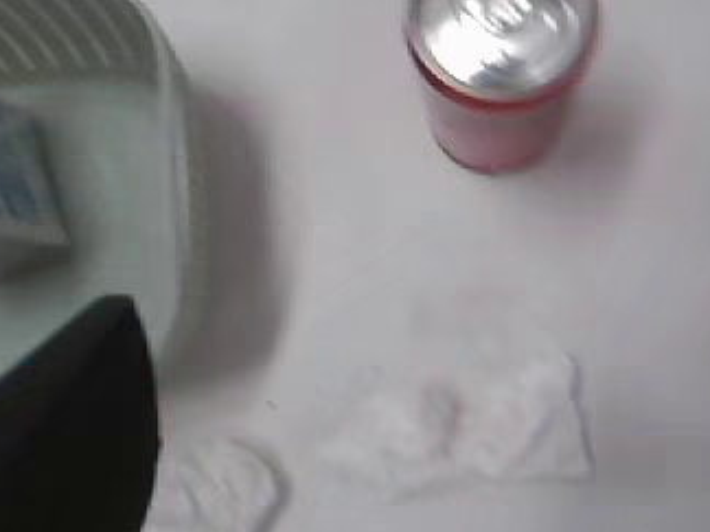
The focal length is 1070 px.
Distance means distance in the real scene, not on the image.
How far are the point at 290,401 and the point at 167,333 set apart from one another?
0.283 feet

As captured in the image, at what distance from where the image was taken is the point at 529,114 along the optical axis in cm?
33.0

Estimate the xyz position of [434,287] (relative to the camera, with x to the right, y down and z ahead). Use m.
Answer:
(0.032, 0.009, 0.436)

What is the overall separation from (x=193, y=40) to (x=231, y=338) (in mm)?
126

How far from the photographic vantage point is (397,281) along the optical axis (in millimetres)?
438

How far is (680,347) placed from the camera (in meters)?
0.42

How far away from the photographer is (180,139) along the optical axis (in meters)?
0.37

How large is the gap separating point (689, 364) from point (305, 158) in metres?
0.18

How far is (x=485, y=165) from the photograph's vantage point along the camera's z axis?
41.9cm

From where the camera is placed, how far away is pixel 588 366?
0.43 meters

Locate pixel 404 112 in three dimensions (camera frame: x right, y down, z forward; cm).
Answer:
(2.0, -6.3, 44.2)

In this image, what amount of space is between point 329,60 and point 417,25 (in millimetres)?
145

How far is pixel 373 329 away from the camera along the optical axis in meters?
0.44

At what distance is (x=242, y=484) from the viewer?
0.43 meters
